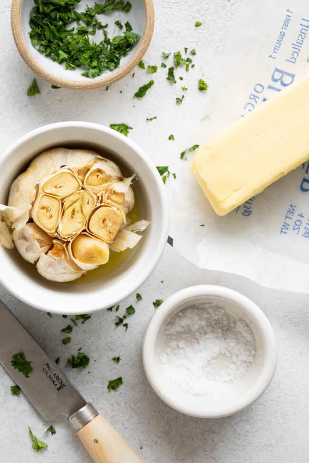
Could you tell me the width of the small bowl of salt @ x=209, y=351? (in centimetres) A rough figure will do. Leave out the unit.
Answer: 7
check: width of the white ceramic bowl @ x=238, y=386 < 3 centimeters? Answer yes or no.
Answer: No
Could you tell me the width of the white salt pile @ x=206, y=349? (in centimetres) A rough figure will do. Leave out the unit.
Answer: 5
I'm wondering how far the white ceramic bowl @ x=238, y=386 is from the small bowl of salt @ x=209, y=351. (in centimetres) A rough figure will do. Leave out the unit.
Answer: 2
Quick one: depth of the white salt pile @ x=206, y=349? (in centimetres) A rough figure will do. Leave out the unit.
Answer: 39
